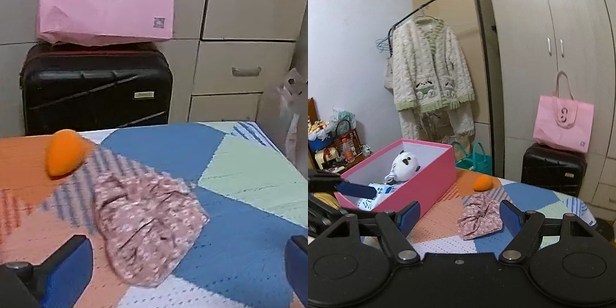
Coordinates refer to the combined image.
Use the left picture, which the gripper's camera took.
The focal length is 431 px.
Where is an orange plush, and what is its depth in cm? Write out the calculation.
Position in the image: (65, 160)
Opposite edges: (47, 174), (79, 134)
Size in the image = sqrt((79 - 47)^2 + (174 - 134)^2) = 51 px
Physical size ≈ 5.1 cm
Depth = focal length * physical size / size in the image = 431 * 5.1 / 51 = 43.1 cm
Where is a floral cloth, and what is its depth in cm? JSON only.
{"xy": [148, 219], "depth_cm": 33.4}
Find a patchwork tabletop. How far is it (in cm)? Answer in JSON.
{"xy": [254, 248], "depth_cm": 37.3}
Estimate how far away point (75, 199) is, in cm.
39.3
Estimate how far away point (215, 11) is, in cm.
116.7
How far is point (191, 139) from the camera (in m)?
0.510
